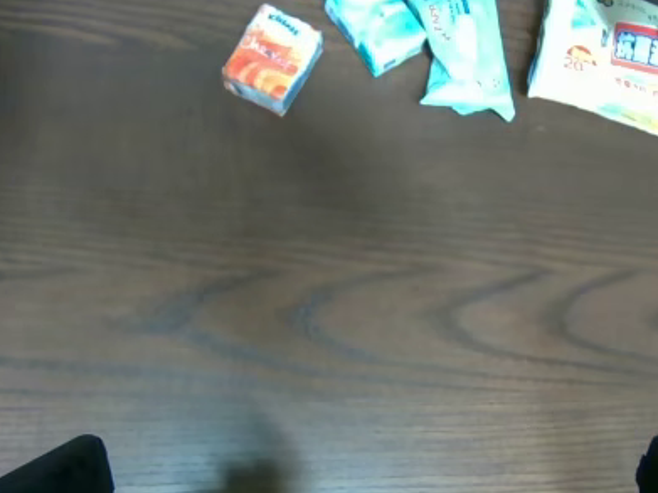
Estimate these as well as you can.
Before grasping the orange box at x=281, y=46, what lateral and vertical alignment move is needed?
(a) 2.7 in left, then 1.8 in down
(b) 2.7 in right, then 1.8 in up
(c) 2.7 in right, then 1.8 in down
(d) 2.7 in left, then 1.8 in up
d
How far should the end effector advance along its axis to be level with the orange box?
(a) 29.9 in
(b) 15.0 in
b
